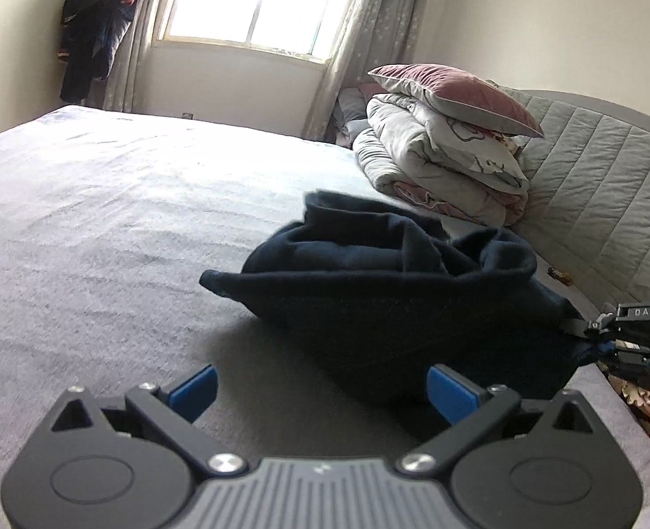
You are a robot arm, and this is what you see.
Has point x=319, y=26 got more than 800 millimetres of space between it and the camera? yes
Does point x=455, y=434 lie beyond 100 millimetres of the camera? no
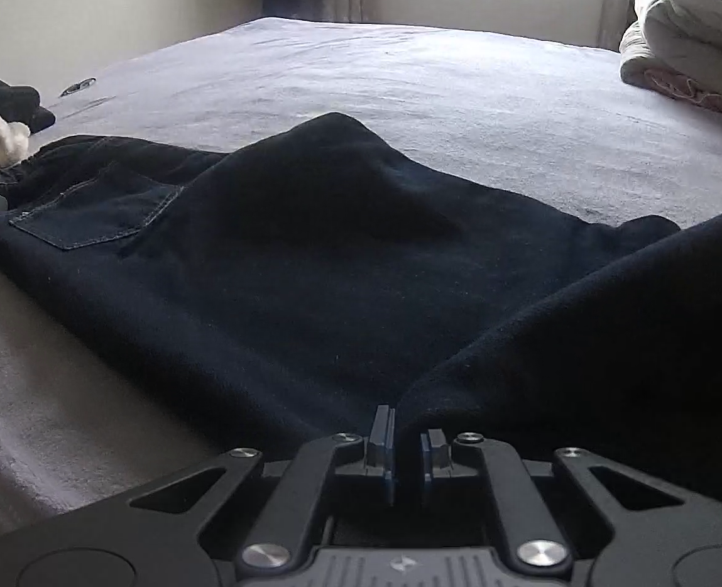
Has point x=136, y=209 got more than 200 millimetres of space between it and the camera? yes
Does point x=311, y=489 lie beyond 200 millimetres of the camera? no
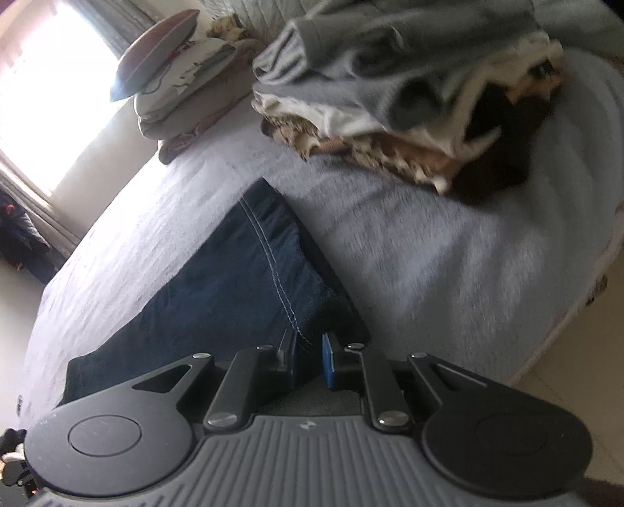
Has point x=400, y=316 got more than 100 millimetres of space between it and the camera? yes
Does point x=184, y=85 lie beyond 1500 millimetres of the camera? no
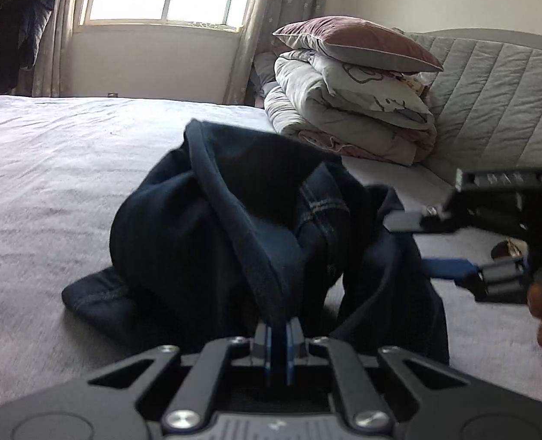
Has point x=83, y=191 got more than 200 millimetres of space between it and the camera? yes
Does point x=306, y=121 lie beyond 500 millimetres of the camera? yes
